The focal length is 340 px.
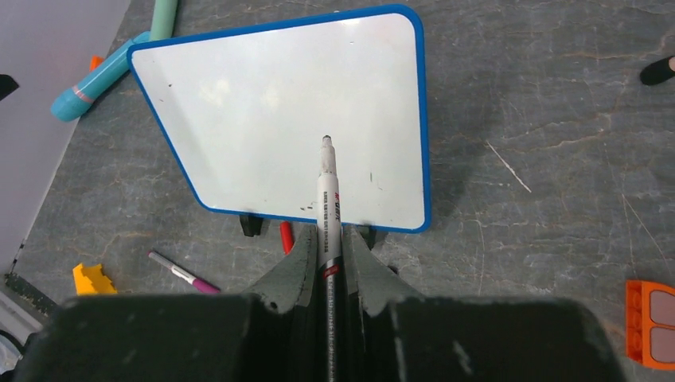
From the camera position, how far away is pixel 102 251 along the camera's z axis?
1.775ft

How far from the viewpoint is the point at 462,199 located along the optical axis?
36.1 cm

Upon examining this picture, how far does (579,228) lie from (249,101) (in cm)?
33.1

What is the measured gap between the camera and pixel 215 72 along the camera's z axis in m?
0.320

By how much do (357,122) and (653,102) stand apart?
10.97 inches

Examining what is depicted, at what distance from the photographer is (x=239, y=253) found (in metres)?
0.447

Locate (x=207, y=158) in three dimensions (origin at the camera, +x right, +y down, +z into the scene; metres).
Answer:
(-0.148, -0.039, 0.396)

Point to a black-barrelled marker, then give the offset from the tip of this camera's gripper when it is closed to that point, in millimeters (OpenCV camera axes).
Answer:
[328, 191], offset (-2, -18, 1)

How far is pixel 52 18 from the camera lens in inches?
24.79

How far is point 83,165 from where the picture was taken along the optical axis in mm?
607

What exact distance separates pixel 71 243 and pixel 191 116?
39.6cm

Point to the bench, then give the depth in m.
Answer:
(541,159), 0.342 m

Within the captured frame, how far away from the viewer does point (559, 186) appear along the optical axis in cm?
33.1

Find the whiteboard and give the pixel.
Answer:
(239, 95)

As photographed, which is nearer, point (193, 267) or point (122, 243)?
point (193, 267)

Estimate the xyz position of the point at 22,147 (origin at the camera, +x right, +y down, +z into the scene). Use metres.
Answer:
(-0.578, -0.083, 0.627)

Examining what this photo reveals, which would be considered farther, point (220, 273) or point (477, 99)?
point (220, 273)

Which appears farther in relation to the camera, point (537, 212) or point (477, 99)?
point (477, 99)

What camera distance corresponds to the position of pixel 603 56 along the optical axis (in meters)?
0.341

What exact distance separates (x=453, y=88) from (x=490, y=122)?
0.059 meters
